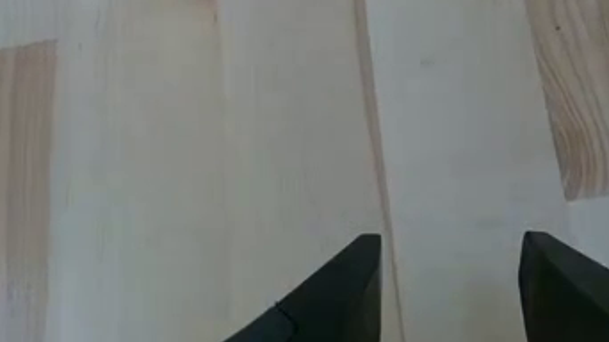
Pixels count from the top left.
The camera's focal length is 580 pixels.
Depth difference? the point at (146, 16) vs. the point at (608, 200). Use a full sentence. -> Measured from the camera, the point at (146, 16) sits behind the point at (608, 200) by 5.2 cm.
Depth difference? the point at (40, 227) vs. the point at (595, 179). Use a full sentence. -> Measured from the camera, the point at (40, 227) sits behind the point at (595, 179) by 4.0 cm.
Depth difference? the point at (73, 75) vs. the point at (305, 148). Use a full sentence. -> Measured from the camera, the point at (73, 75) sits behind the point at (305, 148) by 2.7 cm.
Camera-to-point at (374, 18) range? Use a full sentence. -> The photo places the point at (374, 18) at a depth of 16.1 cm.
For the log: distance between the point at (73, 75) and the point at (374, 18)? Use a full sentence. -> From the point at (73, 75) to the point at (374, 18) it is 9.1 cm.
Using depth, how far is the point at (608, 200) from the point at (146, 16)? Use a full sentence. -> Between the point at (608, 200) and the point at (146, 16), the distance is 14.1 cm.
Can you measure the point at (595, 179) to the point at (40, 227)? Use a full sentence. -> The point at (595, 179) and the point at (40, 227) sit about 14.9 cm from each other.
